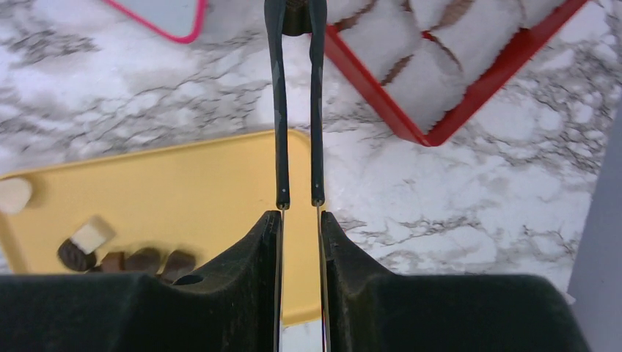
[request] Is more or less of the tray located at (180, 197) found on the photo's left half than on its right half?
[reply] More.
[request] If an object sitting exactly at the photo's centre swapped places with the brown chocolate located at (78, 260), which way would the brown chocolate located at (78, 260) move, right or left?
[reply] Right.
